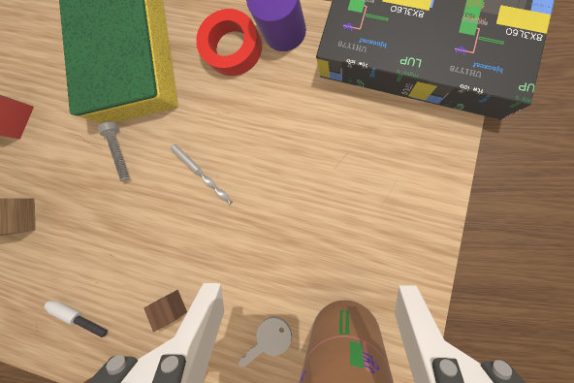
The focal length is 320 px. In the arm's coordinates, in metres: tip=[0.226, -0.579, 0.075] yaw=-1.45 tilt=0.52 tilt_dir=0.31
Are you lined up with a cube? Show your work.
Cube: at (165, 310)
Going straight down, the gripper lands at: (328, 244)
Offset right in the image ≈ -0.126 m
Offset up in the image ≈ -0.050 m
Image right, in the arm's axes = (cos(yaw), sin(yaw)) = (cos(-1.45), sin(-1.45)) = (0.121, -0.993)
Image up, in the arm's axes = (-sin(yaw), cos(yaw)) = (0.993, 0.121)
Move = offset right × image right + offset up × image up = -0.126 × (0.121, -0.993) + (-0.050) × (0.993, 0.121) = (-0.065, 0.119) m
New position = tip + move = (0.226, -0.579) + (-0.065, 0.119) = (0.161, -0.460) m
Length of the move = √((-0.065)² + 0.119²) = 0.136 m
Lined up (within 0.02 m)? 0.136 ≥ 0.02, so no
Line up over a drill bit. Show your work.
Drill bit: at (199, 172)
Going straight down, the gripper lands at: (328, 244)
Offset right in the image ≈ -0.112 m
Offset up in the image ≈ 0.059 m
Image right, in the arm's axes = (cos(yaw), sin(yaw)) = (cos(-1.45), sin(-1.45)) = (0.121, -0.993)
Image up, in the arm's axes = (-sin(yaw), cos(yaw)) = (0.993, 0.121)
Move = offset right × image right + offset up × image up = -0.112 × (0.121, -0.993) + 0.059 × (0.993, 0.121) = (0.045, 0.118) m
New position = tip + move = (0.226, -0.579) + (0.045, 0.118) = (0.271, -0.461) m
Length of the move = √(0.045² + 0.118²) = 0.126 m
Lined up already (within 0.02 m)? 0.126 ≥ 0.02, so no
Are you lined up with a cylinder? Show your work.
Cylinder: at (277, 11)
Going straight down, the gripper lands at: (328, 244)
Offset right in the image ≈ -0.035 m
Offset up in the image ≈ 0.175 m
Image right, in the arm's axes = (cos(yaw), sin(yaw)) = (cos(-1.45), sin(-1.45)) = (0.121, -0.993)
Image up, in the arm's axes = (-sin(yaw), cos(yaw)) = (0.993, 0.121)
Move = offset right × image right + offset up × image up = -0.035 × (0.121, -0.993) + 0.175 × (0.993, 0.121) = (0.170, 0.056) m
New position = tip + move = (0.226, -0.579) + (0.170, 0.056) = (0.396, -0.523) m
Length of the move = √(0.170² + 0.056²) = 0.179 m
Lined up (within 0.02 m)? 0.179 ≥ 0.02, so no
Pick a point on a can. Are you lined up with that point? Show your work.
Can: at (345, 350)
Going straight down, the gripper lands at: (328, 244)
Offset right in the image ≈ 0.013 m
Offset up in the image ≈ -0.041 m
Image right, in the arm's axes = (cos(yaw), sin(yaw)) = (cos(-1.45), sin(-1.45)) = (0.121, -0.993)
Image up, in the arm's axes = (-sin(yaw), cos(yaw)) = (0.993, 0.121)
Move = offset right × image right + offset up × image up = 0.013 × (0.121, -0.993) + (-0.041) × (0.993, 0.121) = (-0.039, -0.018) m
New position = tip + move = (0.226, -0.579) + (-0.039, -0.018) = (0.187, -0.597) m
Length of the move = √((-0.039)² + (-0.018)²) = 0.043 m
Lined up (within 0.02 m)? 0.043 ≥ 0.02, so no
